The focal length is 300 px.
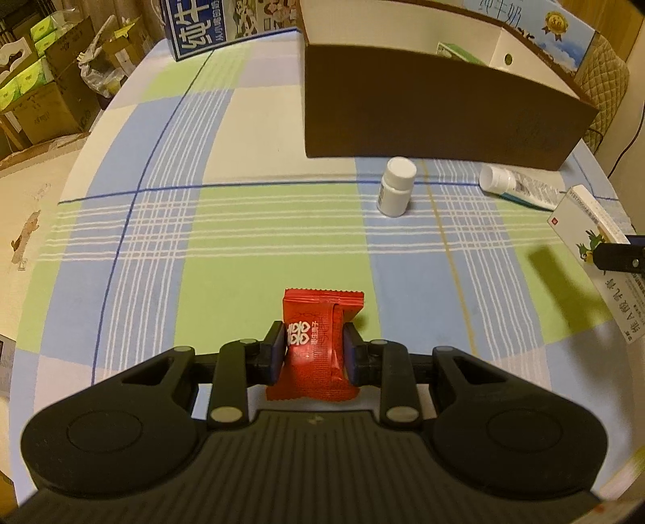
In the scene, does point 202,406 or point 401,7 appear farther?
point 401,7

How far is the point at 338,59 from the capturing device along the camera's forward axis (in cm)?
18.9

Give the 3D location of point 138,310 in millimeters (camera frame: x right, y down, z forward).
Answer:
(-140, 43, 205)

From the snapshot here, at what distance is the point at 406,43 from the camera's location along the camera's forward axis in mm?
372

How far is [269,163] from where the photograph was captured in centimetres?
27.9

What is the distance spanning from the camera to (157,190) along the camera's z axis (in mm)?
262

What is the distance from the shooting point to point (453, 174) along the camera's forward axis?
28.2 cm

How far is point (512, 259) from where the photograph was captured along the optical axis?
0.777 ft

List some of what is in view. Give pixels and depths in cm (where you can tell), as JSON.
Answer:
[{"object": "medicine box", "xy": [593, 242]}, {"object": "red candy packet", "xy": [319, 347], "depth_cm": 14.0}]

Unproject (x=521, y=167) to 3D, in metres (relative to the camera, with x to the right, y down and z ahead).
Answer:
(0.253, -0.109, 0.297)

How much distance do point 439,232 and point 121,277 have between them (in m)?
0.278

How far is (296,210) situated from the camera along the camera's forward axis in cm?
25.5

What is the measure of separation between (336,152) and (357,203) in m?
0.059

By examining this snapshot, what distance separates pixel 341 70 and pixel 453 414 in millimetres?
227

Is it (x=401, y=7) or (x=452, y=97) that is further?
(x=401, y=7)

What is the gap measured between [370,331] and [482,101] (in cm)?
22.5

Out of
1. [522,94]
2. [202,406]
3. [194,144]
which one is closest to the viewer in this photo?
[202,406]

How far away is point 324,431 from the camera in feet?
0.184
